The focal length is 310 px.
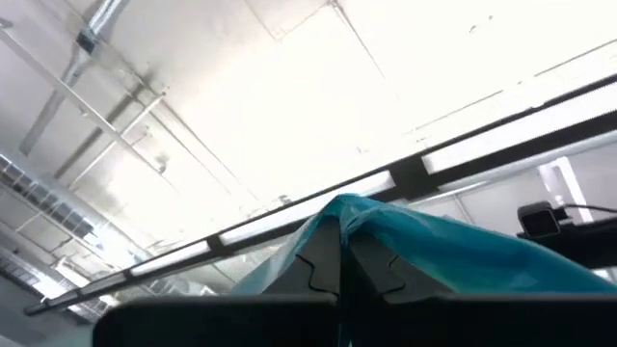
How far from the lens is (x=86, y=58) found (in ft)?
7.544

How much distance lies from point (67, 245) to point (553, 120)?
4.676 metres

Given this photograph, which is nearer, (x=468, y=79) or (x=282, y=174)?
(x=468, y=79)

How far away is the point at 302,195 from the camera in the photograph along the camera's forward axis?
2593mm

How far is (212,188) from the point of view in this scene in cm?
280.0

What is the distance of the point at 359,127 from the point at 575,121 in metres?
1.285

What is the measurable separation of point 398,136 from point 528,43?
826 millimetres

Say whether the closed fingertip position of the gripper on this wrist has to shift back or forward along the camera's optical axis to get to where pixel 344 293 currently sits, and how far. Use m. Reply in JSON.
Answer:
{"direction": "back", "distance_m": 0.022}

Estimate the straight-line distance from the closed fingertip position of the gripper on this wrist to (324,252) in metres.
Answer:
0.034

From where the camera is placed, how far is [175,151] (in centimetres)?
264.5

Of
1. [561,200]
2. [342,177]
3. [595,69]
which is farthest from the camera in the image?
[342,177]

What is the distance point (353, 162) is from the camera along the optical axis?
2272 millimetres

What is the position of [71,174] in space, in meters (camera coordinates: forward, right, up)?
(3.171, -2.451, 0.015)

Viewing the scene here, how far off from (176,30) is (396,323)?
2346 mm

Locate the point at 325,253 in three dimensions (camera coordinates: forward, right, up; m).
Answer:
(0.076, 0.004, -0.019)

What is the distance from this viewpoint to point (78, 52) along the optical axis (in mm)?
2285

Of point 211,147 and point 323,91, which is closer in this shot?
point 323,91

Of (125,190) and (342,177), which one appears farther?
(125,190)

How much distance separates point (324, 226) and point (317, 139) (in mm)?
2152

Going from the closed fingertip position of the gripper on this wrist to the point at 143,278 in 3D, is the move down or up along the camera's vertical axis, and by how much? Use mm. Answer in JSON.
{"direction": "down", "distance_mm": 791}

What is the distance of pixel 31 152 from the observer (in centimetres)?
311.6

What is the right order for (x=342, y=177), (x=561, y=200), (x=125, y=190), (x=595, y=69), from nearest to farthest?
1. (x=595, y=69)
2. (x=561, y=200)
3. (x=342, y=177)
4. (x=125, y=190)

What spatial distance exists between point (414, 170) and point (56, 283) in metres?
4.903

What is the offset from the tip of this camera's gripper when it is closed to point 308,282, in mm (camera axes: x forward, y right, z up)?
(-48, -11, -2)

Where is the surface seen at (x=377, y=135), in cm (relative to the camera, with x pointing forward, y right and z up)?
(209.3, 44.8, 27.4)

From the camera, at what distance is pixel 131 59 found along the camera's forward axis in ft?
7.296

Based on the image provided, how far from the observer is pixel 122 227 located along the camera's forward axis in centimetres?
353.0
